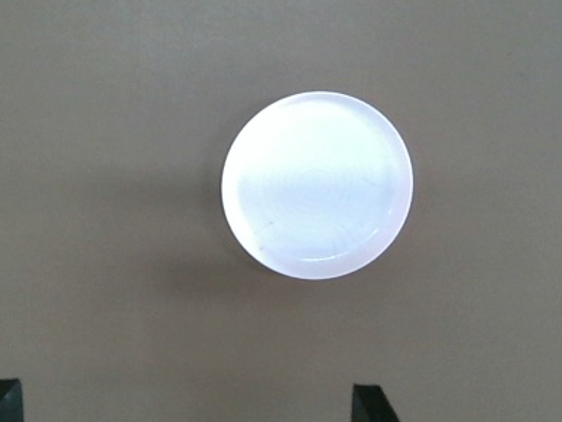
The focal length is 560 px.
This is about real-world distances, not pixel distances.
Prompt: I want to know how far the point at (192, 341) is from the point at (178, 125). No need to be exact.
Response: 23 centimetres

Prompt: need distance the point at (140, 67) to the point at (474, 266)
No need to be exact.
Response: 39 centimetres

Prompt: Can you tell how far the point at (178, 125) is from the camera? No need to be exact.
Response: 54 centimetres

